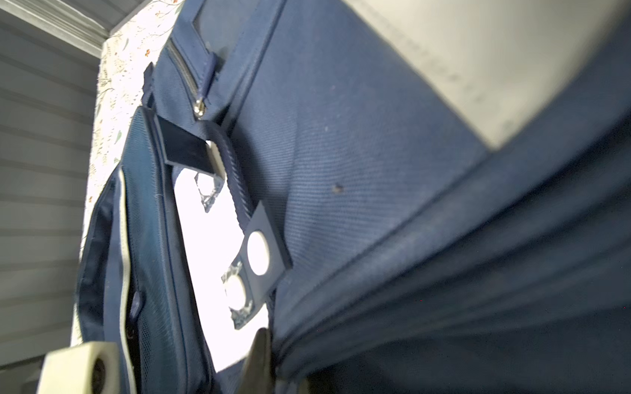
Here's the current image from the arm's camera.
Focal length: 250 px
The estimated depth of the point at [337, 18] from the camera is 3 inches.
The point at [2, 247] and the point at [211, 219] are 21 inches apart.
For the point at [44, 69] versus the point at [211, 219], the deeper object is the point at [44, 69].
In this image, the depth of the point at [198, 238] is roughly 5 inches.
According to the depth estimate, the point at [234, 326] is 4 inches from the camera.
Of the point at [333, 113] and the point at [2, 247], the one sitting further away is the point at [2, 247].
